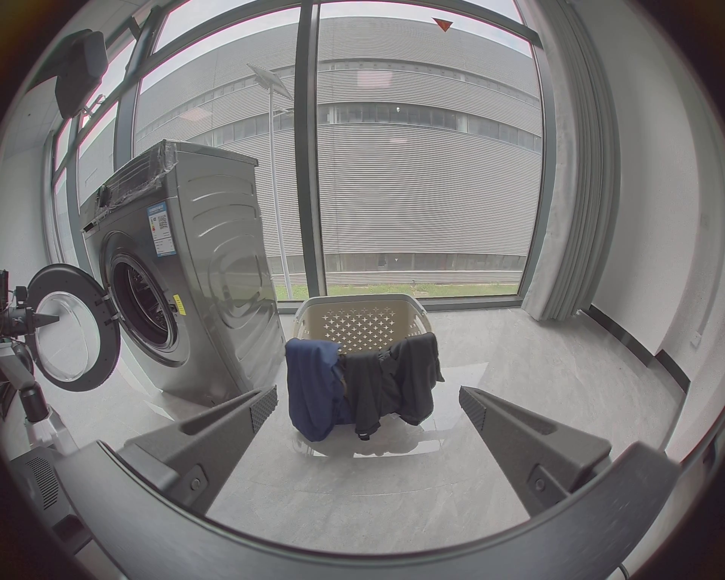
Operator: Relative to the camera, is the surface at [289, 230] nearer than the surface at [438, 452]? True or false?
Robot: false
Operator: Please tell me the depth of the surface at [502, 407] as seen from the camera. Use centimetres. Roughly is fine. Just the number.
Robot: 7
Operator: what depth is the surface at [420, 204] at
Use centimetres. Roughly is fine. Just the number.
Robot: 101
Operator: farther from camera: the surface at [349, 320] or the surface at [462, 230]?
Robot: surface at [462, 230]
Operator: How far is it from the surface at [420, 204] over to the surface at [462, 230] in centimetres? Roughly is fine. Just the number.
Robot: 32
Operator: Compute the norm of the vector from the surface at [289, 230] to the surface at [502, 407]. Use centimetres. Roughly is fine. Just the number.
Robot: 114
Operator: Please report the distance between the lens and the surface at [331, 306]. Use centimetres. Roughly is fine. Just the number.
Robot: 67
